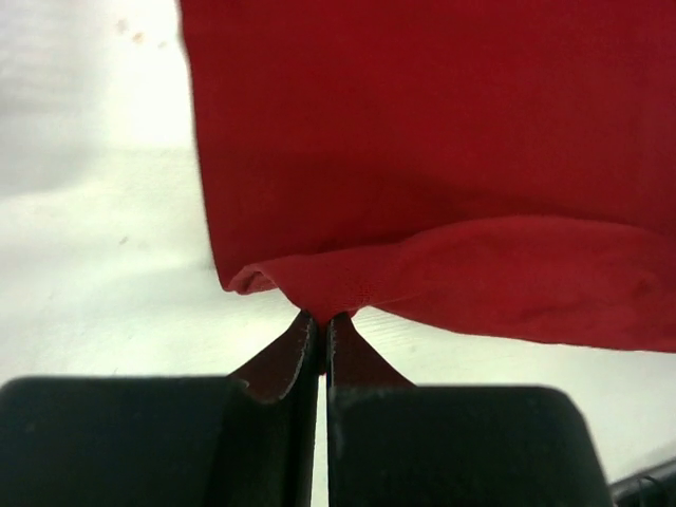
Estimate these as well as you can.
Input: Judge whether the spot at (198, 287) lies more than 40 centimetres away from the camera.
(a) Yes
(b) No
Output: b
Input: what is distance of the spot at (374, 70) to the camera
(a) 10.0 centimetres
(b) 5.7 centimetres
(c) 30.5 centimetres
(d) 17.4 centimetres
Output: c
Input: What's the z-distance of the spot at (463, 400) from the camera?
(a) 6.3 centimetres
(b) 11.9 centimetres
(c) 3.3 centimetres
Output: c
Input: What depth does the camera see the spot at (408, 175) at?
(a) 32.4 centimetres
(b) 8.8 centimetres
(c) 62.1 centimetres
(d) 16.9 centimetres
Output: a
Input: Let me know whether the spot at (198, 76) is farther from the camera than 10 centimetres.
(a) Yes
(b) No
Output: a
